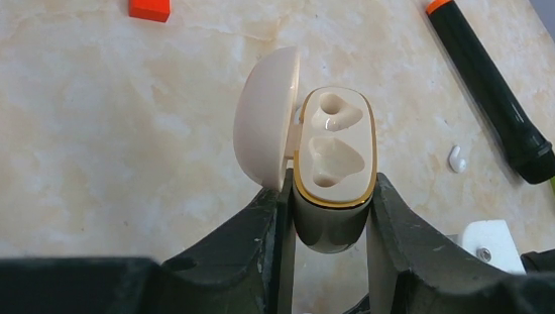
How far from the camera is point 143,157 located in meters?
0.292

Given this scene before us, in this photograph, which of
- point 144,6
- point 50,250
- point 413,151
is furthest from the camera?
point 413,151

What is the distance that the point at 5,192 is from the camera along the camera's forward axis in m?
0.252

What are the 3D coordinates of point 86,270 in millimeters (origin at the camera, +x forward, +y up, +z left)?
(38, -9, 15)

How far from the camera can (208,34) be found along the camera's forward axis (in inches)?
13.50

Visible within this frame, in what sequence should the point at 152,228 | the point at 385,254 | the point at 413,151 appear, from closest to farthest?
the point at 385,254 → the point at 152,228 → the point at 413,151

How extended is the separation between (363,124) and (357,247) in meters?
0.245

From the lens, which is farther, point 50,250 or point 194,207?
point 194,207

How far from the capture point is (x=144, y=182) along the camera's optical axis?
0.288m

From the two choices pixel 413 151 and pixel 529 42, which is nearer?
pixel 413 151

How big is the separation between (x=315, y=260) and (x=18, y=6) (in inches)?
10.16

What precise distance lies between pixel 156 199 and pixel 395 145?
22.4 cm

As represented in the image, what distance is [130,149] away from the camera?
290 millimetres

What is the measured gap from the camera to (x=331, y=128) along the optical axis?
126 mm

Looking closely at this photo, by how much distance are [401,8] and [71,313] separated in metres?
0.504

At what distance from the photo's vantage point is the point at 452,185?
1.406ft

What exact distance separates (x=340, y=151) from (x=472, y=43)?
0.431 m

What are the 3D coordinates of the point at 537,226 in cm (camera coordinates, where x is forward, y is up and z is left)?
(47.8, -8.2, -30.1)

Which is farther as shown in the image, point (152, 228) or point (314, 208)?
point (152, 228)

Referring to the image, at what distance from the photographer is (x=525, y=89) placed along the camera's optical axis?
1.849ft

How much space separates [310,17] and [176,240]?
23.6 cm

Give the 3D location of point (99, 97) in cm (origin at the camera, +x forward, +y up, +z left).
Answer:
(29.0, 3.9, 11.2)

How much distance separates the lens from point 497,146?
1.604 ft
